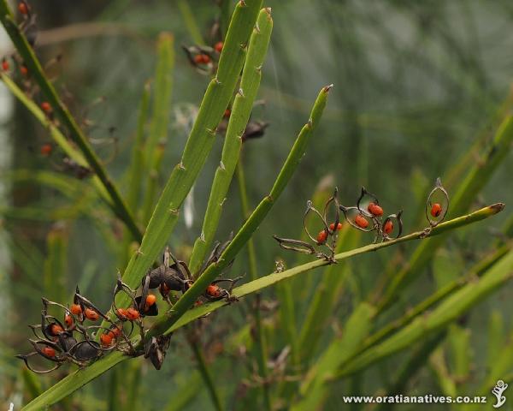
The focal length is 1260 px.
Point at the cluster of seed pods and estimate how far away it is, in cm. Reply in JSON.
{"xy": [119, 332], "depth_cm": 24.3}
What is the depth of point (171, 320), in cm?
23.9
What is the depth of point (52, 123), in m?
0.30
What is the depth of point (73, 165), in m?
0.30
